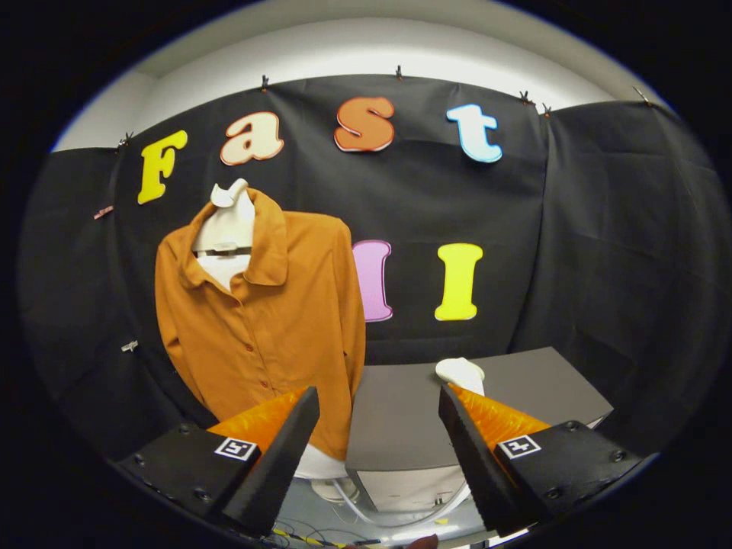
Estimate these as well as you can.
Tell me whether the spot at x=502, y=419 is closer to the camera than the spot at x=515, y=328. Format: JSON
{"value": true}
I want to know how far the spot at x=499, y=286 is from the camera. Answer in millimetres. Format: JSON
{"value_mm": 828}
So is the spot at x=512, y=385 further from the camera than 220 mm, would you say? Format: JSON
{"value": true}
